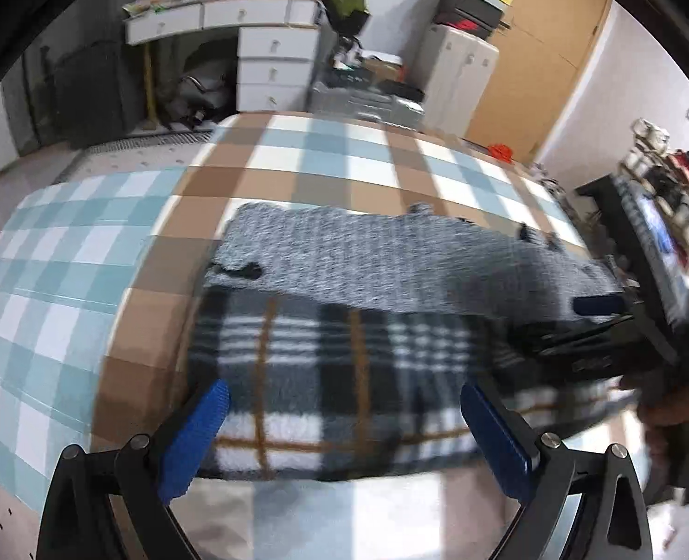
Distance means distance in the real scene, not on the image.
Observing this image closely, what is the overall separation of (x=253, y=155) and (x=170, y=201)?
0.12 metres

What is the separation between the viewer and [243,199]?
0.890 feet

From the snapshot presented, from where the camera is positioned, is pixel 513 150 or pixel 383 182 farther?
pixel 513 150

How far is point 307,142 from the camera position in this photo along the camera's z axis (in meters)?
0.37

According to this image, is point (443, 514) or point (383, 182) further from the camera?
point (383, 182)

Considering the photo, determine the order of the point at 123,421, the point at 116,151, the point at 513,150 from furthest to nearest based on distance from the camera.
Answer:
the point at 513,150, the point at 116,151, the point at 123,421

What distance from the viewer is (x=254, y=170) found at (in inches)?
12.10

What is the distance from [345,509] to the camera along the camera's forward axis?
0.424 ft

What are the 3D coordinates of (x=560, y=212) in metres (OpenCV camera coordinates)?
(0.450, -0.152, 0.462)

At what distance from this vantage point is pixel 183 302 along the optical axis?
0.625ft

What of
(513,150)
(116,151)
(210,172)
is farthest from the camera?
(513,150)

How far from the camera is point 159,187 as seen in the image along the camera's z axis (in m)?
0.38

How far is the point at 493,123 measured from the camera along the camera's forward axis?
60.11 inches

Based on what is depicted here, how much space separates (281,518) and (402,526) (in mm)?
75

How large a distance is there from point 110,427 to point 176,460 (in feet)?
0.40

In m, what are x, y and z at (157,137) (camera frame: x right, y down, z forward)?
(-0.932, -0.741, 1.082)

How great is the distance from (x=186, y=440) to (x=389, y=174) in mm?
357

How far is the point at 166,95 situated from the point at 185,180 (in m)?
1.35

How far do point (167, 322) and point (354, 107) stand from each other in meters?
1.06

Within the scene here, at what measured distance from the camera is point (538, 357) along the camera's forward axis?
0.473ft

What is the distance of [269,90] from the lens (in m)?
1.06

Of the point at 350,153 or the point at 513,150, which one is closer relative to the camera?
the point at 350,153

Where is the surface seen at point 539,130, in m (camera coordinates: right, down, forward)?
(1.395, -1.111, 1.492)
